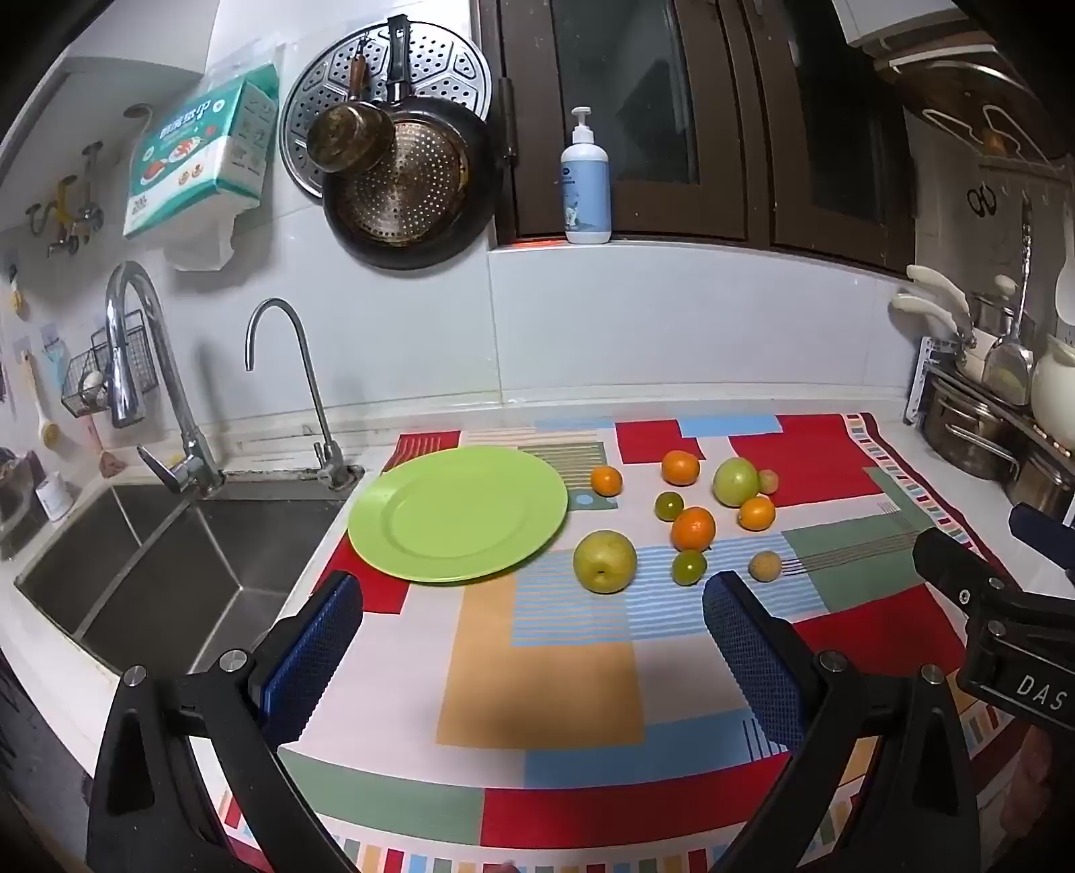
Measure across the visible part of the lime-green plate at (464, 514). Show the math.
Physical size ≈ 21.7 cm
Edges: (349, 535), (566, 494)
Size in pixels = √((566 - 349)² + (535 - 494)²) = 221 px
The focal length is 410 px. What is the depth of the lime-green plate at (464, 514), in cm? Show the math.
Distance from the camera = focal length · physical size / size in pixels = 410 · 21.7 / 221 = 40.3 cm
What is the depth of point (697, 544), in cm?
32.3
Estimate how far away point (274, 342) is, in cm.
51.4
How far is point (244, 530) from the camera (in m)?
0.445
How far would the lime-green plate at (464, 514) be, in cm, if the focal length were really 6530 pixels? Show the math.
Distance from the camera = focal length · physical size / size in pixels = 6530 · 21.7 / 221 = 641.2 cm
